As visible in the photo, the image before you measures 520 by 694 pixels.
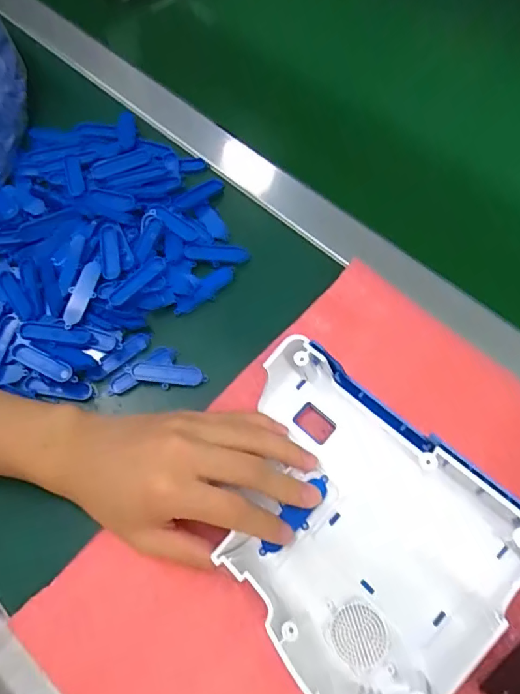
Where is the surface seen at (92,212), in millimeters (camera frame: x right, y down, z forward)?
(-139, -111, 406)

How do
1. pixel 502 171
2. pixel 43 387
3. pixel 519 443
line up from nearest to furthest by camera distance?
pixel 519 443 < pixel 43 387 < pixel 502 171

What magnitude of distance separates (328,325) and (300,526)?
0.149m

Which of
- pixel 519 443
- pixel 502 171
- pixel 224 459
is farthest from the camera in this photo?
pixel 502 171

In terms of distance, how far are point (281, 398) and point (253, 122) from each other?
88.6 cm

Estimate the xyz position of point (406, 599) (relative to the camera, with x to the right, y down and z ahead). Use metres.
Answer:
(0.083, 0.142, 0.275)

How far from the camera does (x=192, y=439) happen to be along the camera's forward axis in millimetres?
282

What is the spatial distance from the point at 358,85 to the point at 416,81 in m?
0.112

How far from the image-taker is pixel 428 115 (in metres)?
0.979

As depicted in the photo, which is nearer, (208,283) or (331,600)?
(331,600)

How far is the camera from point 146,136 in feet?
1.536

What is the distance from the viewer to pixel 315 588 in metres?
0.289

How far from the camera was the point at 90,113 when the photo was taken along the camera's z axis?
20.00 inches

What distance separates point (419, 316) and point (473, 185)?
726mm

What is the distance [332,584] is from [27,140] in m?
0.459

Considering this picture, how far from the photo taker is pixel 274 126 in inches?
40.16

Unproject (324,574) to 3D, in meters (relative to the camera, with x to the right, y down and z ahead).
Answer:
(0.038, 0.135, 0.290)

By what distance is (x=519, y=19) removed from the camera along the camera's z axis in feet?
2.366

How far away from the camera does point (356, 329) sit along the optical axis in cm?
36.9

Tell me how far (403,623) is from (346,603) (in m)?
0.032

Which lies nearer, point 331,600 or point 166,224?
point 331,600

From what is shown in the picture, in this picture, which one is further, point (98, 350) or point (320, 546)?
point (98, 350)

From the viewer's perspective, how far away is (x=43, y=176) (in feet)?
1.460
